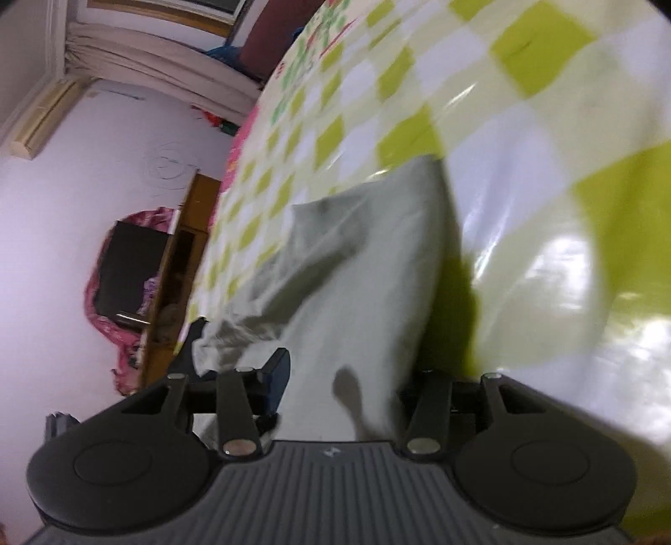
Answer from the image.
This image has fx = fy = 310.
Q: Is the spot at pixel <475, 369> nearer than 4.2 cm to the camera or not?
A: no
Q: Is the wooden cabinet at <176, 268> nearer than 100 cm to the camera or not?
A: no
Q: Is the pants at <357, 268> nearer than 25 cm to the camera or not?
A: yes
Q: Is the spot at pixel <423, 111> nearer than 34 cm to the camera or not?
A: yes
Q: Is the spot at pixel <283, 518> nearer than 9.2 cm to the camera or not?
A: yes
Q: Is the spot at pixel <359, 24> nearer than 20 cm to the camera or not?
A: no
